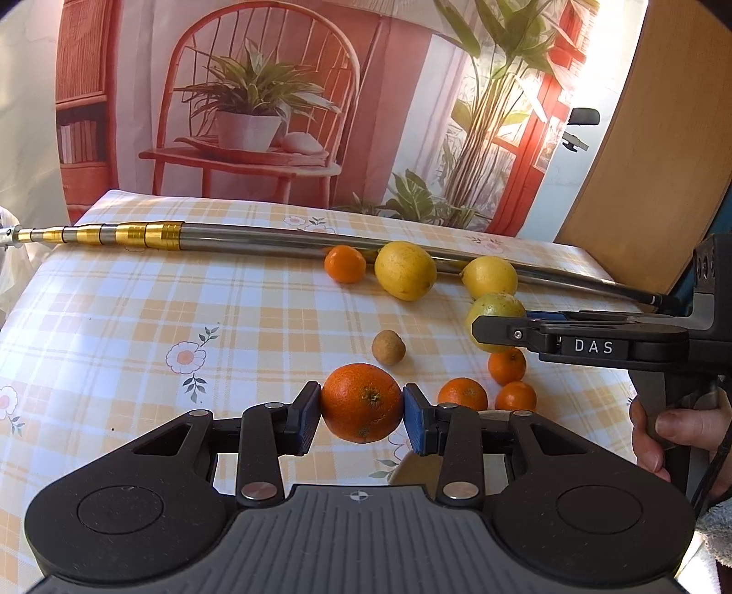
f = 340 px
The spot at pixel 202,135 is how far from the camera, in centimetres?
Approx. 61 cm.

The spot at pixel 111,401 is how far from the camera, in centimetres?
Approx. 18 cm.

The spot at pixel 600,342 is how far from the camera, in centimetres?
Approx. 14 cm.

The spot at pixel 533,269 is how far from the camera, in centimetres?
Approx. 41 cm.

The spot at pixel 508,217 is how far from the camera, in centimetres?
Approx. 80 cm.

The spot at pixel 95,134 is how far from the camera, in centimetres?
Approx. 53 cm.

